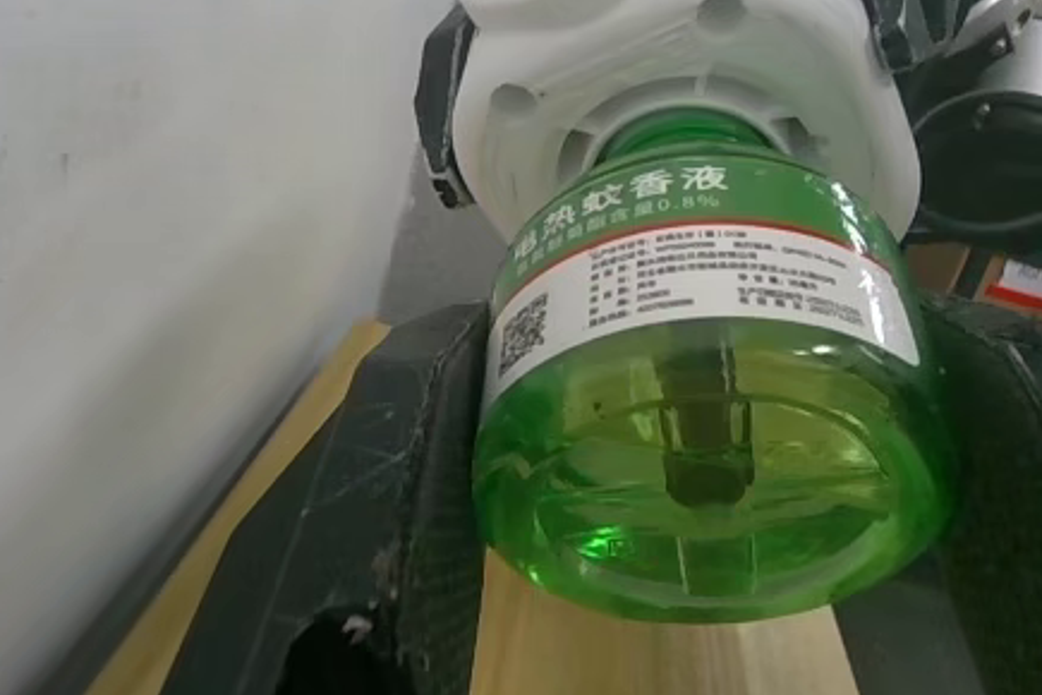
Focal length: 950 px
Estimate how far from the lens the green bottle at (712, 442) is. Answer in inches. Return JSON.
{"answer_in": 2.9}

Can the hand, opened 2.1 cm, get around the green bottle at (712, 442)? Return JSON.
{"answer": false}

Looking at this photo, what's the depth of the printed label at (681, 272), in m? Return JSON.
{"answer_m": 0.075}

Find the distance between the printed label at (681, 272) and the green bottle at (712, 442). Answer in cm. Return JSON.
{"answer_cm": 1.4}

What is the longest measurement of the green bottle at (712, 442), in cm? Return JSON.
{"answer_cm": 5.2}

